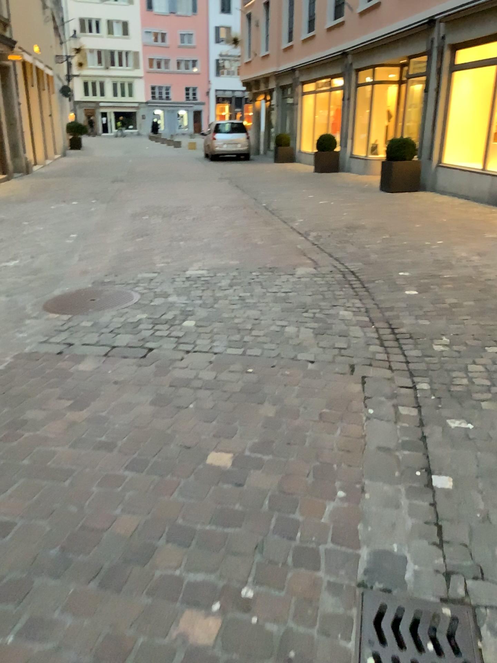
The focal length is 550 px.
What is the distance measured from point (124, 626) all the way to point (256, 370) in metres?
1.73

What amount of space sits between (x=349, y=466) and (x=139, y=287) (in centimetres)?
287

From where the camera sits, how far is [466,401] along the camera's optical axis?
275cm

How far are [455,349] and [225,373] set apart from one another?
4.81 feet

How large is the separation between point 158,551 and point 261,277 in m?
3.46

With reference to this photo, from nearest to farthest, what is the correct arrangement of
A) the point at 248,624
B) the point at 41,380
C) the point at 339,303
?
the point at 248,624 < the point at 41,380 < the point at 339,303

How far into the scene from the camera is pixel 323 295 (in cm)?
449

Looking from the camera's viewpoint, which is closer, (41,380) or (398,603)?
(398,603)

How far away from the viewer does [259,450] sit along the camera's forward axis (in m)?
2.30

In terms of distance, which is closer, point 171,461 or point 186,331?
point 171,461

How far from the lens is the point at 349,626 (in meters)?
1.52

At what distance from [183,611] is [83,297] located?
321 cm

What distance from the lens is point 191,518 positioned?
1894mm

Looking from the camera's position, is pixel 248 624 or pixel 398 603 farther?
pixel 398 603

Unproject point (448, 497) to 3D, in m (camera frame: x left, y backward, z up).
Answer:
(-0.74, -2.05, -0.64)

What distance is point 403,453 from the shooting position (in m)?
2.32

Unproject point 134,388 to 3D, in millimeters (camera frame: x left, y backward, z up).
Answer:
(581, -2834, -331)

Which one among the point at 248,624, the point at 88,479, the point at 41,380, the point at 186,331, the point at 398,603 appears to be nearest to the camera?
the point at 248,624

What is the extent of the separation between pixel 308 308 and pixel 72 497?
2.56 meters

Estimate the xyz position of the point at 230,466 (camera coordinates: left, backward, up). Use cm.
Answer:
(7, -219, -56)

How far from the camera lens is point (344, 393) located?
9.30 ft

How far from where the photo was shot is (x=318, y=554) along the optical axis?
1760mm

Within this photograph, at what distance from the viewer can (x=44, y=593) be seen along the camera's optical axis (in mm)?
1577
